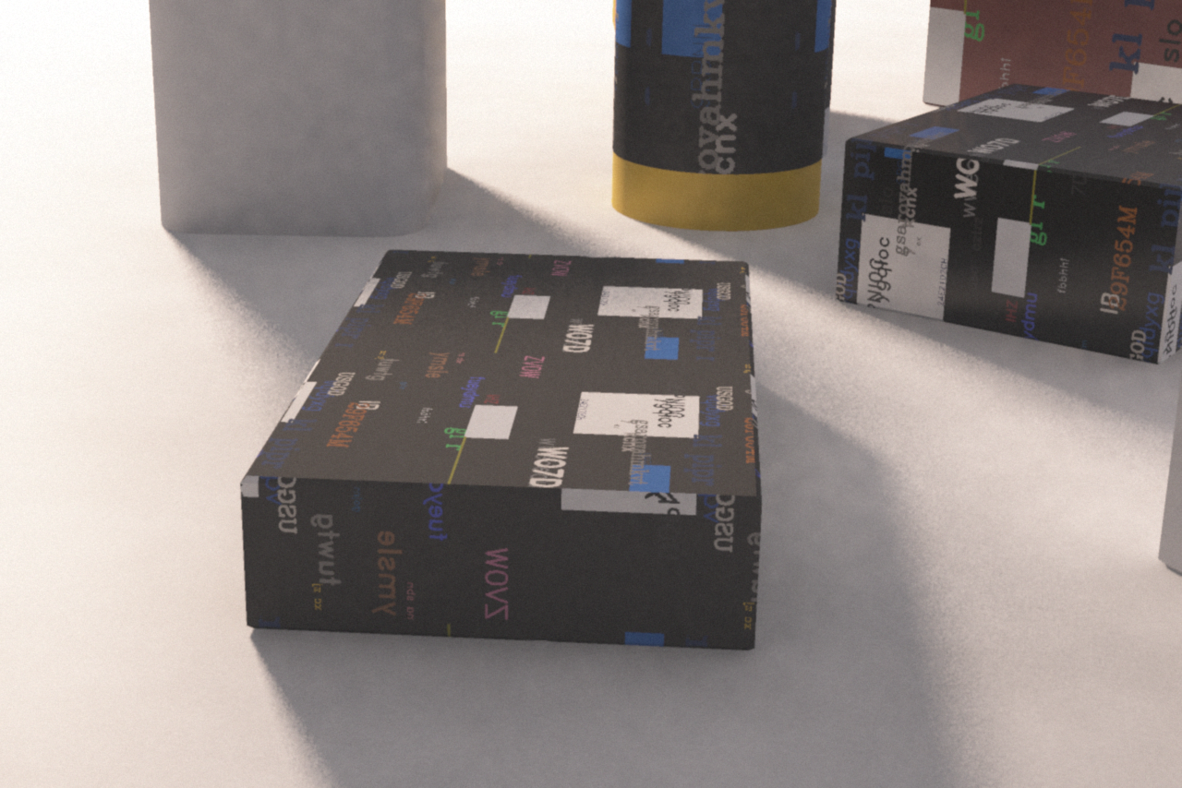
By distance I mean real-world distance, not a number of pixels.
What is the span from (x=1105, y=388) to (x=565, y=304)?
11.3cm

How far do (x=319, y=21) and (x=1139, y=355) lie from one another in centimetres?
20.9

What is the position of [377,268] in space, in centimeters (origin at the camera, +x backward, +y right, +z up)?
(-36.9, -4.1, 2.4)

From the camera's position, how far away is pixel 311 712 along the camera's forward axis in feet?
0.826

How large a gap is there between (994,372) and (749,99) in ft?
0.410

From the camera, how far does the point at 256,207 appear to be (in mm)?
481

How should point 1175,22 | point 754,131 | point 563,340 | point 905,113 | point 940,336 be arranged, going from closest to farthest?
point 563,340 → point 940,336 → point 754,131 → point 1175,22 → point 905,113

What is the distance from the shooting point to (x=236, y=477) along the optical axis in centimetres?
32.9

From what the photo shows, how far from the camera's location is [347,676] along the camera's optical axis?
0.857 feet

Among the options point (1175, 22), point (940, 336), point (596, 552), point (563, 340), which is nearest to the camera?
point (596, 552)

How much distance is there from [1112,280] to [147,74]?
41.5 centimetres

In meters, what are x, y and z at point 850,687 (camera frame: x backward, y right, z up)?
(-0.261, 0.035, -0.040)

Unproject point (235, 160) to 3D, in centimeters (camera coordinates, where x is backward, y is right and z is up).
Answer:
(-47.7, -8.9, 5.8)

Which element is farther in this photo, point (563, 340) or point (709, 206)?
point (709, 206)

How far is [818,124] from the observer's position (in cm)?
50.3

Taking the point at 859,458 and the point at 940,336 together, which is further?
the point at 940,336

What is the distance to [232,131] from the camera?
0.475m

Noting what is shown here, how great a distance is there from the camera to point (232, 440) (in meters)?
0.346

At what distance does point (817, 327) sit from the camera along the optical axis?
0.418 metres

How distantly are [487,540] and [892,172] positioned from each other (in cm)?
18.6

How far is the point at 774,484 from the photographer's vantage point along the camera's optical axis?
1.084 ft

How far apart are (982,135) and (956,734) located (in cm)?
21.2

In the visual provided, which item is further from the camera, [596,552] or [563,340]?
[563,340]
